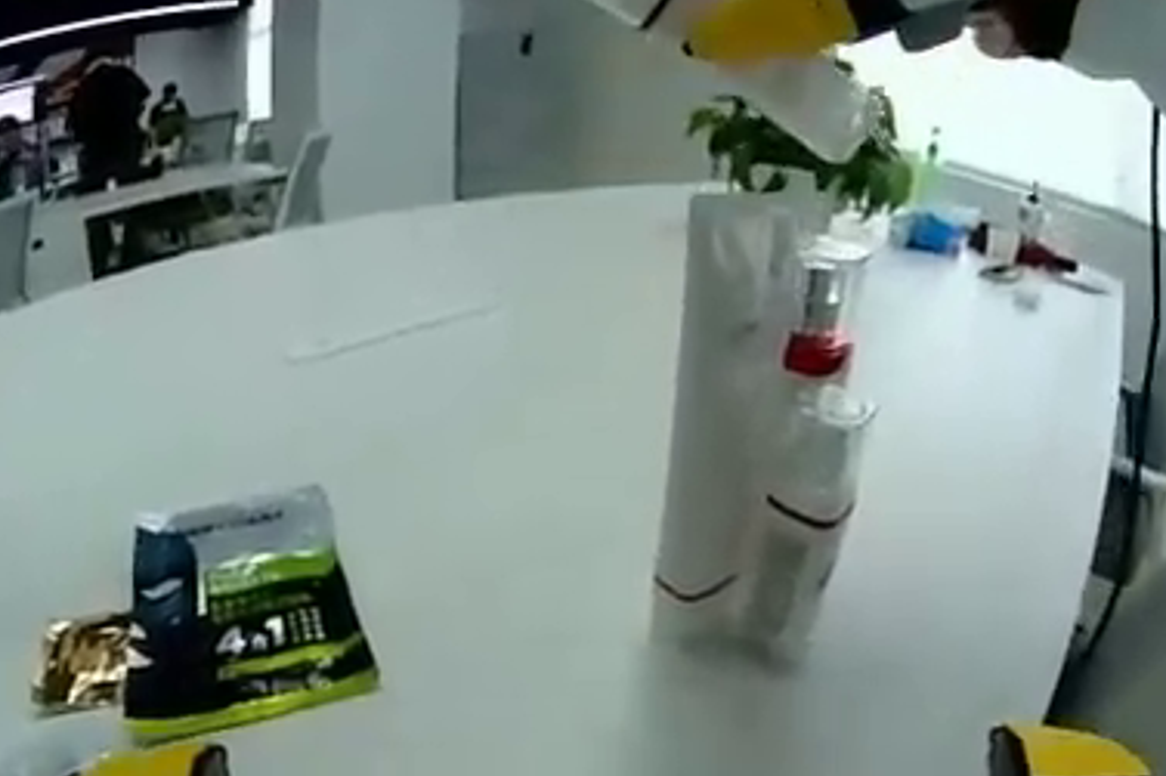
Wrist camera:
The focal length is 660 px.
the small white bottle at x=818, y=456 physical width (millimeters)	32
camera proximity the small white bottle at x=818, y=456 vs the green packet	small white bottle
